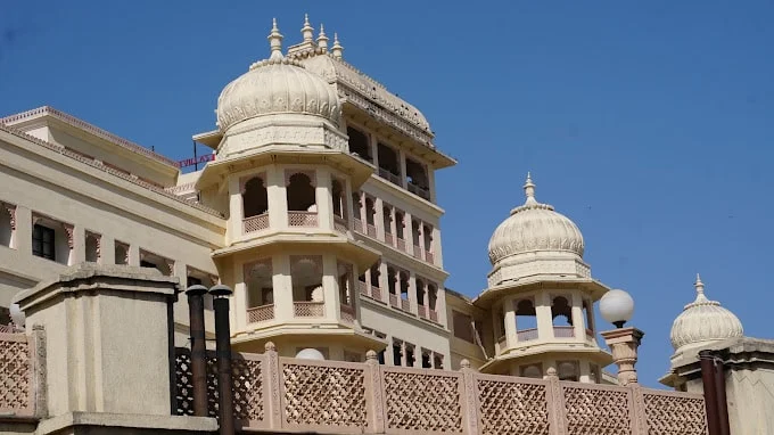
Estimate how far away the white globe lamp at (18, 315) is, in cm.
2273.4
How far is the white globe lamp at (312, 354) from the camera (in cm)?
2457.0
